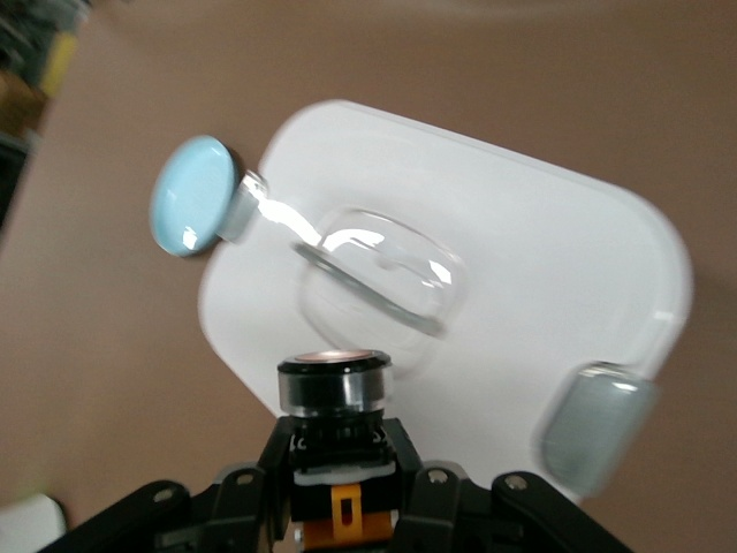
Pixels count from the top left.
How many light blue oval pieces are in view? Just one.
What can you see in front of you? A white rounded rectangular object with clear and grey glossy pieces on it, a light blue oval piece beside it, and a brown surface underneath, with your gripper in front.
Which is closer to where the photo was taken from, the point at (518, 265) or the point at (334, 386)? The point at (334, 386) is nearer.
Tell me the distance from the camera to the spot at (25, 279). That's 92.6 cm.
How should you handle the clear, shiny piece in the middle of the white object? Gently, with a light grip.
